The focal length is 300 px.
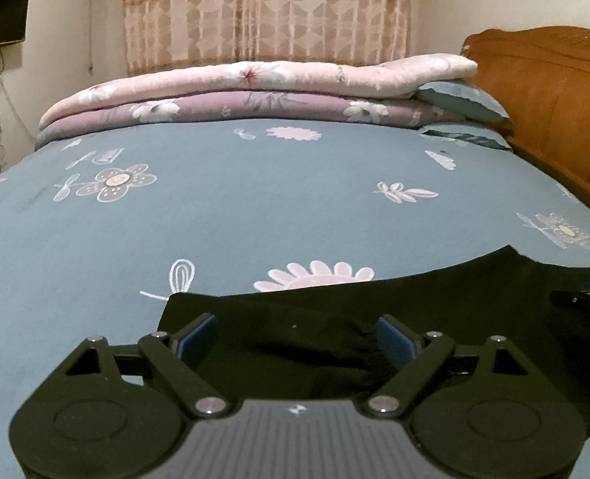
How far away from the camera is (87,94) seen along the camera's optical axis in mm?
891

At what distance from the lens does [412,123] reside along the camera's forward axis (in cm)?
99.1

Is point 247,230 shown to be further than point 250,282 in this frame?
Yes

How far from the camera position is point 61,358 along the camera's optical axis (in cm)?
18.9

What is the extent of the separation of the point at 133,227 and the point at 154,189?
0.123 meters

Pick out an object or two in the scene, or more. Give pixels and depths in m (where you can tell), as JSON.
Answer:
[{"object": "black garment", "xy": [439, 310], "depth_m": 0.254}, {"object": "blue floral bedsheet", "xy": [261, 204], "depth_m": 0.432}, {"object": "wooden headboard", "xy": [558, 101]}]

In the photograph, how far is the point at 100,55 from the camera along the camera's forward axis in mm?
1693

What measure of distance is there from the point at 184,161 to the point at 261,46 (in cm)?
193.1

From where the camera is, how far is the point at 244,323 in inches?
8.99

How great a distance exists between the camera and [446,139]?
0.929 meters

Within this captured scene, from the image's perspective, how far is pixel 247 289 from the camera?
0.286 m

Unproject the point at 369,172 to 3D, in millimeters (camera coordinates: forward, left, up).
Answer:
(560, -147, 132)

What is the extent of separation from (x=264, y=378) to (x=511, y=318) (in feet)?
0.838

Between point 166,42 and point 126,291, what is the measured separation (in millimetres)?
2486

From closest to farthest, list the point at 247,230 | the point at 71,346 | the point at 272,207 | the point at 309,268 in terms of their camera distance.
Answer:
the point at 71,346, the point at 309,268, the point at 247,230, the point at 272,207

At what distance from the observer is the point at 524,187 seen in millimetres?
620

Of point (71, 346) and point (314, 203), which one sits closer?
point (71, 346)

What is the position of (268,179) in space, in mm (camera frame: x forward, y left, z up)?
(506, 46, 104)
